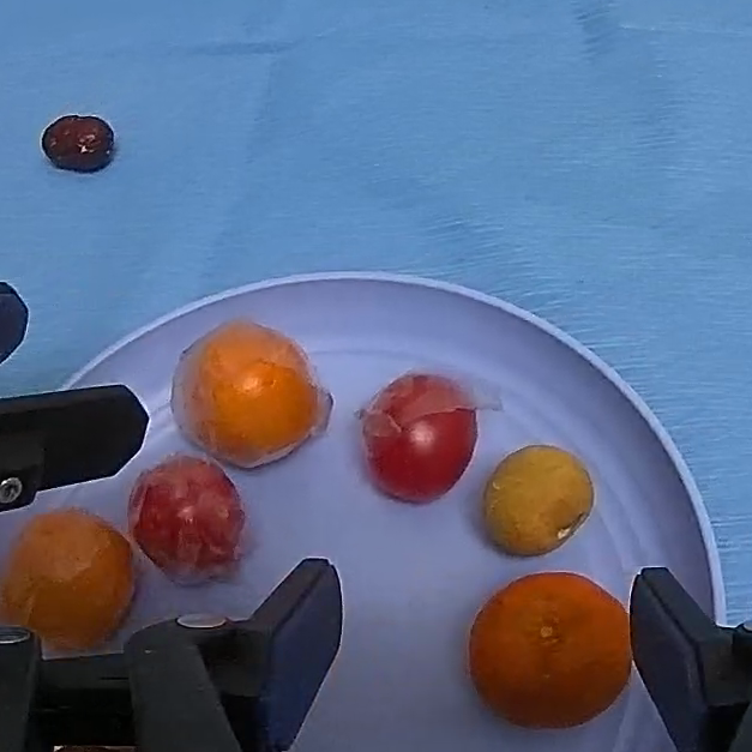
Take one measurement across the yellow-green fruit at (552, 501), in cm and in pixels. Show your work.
True span ≈ 2.8 cm
Opposite edges: (481, 501), (594, 501)
Span in the image = 594 - 481 = 113 px
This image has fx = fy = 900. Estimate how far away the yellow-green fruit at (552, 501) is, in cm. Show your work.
Depth = focal length · true span / span in the image = 900 · 2.8 / 113 = 22.3 cm
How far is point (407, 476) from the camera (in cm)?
22.6
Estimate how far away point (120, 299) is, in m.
0.29
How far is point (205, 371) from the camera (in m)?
0.23
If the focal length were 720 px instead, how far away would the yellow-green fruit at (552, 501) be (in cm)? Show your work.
Depth = focal length · true span / span in the image = 720 · 2.8 / 113 = 17.8 cm
